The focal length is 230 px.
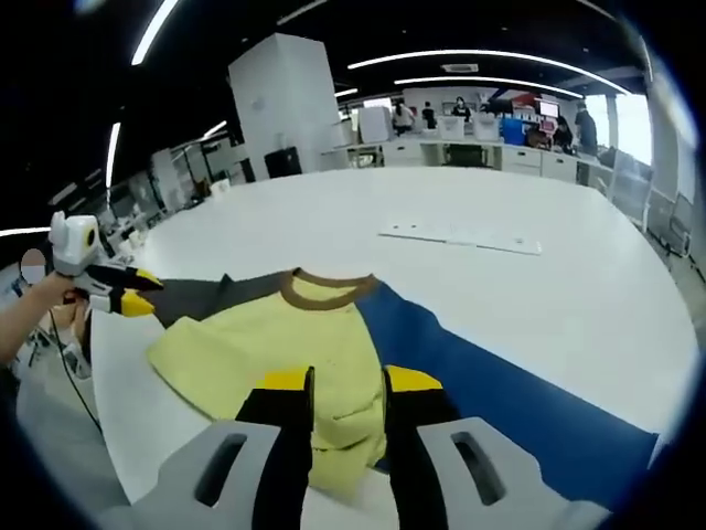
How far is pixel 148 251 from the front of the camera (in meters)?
0.729

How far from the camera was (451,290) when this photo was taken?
0.876 ft

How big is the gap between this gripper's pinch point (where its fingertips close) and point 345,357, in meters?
0.095

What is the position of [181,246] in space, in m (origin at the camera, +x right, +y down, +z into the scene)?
(-0.552, -0.064, 0.627)

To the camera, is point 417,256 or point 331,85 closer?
point 417,256

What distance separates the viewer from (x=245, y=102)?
239.8 cm

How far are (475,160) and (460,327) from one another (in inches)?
121.44

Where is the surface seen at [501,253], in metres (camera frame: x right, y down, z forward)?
(0.237, -0.020, 0.306)

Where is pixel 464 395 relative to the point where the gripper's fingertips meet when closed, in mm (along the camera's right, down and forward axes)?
(85, 52, 26)

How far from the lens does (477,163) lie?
2.495m

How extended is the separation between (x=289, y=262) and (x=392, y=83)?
6.727 metres

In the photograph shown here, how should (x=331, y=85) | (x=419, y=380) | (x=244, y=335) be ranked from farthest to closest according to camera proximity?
(x=331, y=85) > (x=244, y=335) > (x=419, y=380)

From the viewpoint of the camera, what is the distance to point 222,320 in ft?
0.951

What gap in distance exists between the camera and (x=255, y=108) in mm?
2406

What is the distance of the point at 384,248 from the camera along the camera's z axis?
378 mm

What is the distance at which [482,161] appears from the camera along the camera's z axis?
2.451m

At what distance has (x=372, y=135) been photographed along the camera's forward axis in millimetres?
2113

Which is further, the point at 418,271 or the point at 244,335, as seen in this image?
the point at 418,271

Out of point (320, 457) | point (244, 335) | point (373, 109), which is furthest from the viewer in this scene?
point (373, 109)

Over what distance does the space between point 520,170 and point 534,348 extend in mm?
2094

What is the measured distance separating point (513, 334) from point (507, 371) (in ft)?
0.163

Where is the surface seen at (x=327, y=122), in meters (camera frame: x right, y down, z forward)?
(-0.290, -1.943, 2.716)

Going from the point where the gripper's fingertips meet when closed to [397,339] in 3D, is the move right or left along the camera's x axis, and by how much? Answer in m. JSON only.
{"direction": "right", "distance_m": 0.037}

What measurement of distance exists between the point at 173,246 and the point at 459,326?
868 mm

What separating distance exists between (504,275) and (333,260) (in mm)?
262

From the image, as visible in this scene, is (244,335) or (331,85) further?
(331,85)

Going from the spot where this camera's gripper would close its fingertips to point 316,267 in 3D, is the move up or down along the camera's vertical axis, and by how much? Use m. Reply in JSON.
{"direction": "up", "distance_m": 0.053}
